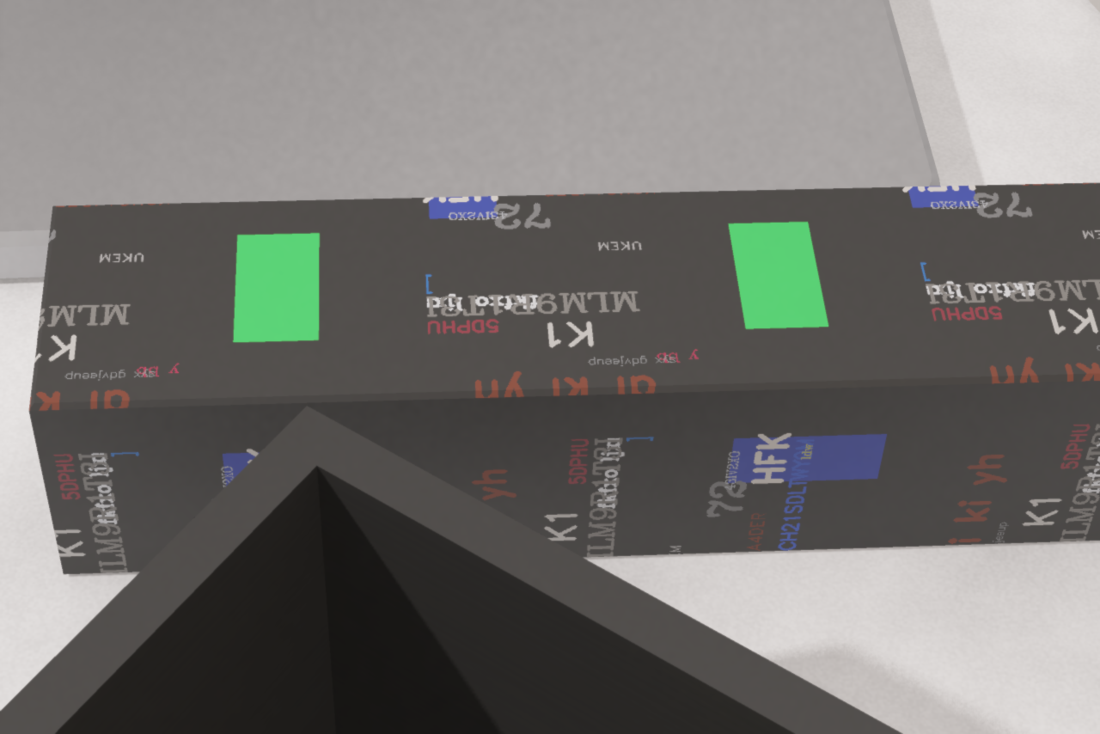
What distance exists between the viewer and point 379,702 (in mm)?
331

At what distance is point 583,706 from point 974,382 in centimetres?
9.5

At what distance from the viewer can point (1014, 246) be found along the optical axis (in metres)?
0.38

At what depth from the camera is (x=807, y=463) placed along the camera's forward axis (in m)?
0.37

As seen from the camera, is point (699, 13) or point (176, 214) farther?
point (699, 13)

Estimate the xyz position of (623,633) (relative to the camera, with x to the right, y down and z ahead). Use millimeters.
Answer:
(9, 33, 282)

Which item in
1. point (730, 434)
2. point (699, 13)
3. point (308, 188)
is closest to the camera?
point (730, 434)

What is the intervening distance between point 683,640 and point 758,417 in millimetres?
83

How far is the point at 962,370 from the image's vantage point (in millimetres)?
357

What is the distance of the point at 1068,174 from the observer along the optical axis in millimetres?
452

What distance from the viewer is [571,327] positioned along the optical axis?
36.1cm

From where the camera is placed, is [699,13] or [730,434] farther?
[699,13]

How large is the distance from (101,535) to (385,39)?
0.430 ft

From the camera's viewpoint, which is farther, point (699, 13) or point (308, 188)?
point (699, 13)

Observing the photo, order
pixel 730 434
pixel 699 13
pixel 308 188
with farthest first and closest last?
pixel 699 13 > pixel 308 188 > pixel 730 434

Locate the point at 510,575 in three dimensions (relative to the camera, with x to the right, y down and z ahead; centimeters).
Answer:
(-0.5, 2.6, 28.8)

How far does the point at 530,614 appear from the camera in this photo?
0.29 m

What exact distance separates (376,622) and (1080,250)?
13.7 cm

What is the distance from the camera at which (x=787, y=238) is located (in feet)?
1.23

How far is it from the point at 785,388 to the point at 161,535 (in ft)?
0.34

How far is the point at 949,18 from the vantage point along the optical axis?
19.02 inches

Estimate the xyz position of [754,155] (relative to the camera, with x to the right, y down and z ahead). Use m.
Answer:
(0.039, -0.040, 0.435)

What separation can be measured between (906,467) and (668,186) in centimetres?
8.4
